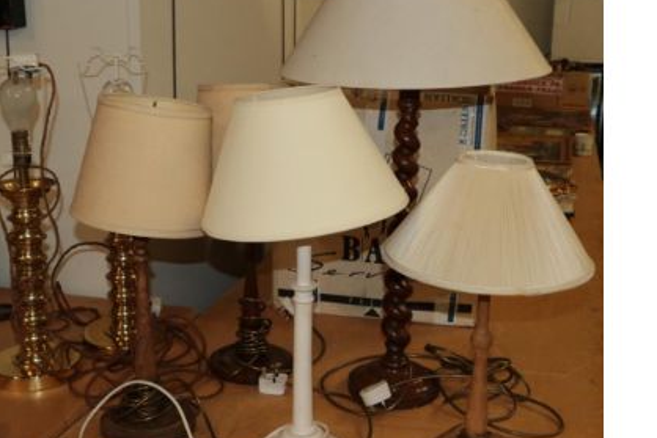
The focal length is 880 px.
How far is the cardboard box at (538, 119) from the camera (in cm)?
285.7
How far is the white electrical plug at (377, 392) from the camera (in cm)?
119.5
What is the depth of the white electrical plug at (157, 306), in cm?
148.4
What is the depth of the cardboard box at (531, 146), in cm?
248.0
